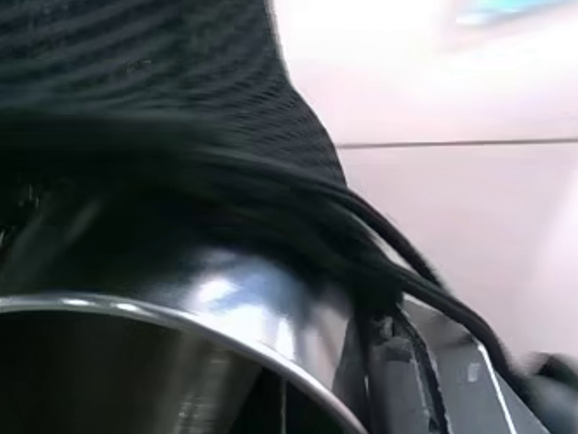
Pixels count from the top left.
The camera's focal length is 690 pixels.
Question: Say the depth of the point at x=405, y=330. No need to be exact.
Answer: around 3 in

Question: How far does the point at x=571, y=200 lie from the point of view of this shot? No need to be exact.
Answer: around 9 in

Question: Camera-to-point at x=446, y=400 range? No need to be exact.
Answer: around 3 in

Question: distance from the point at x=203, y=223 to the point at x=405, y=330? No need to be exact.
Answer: around 1 in

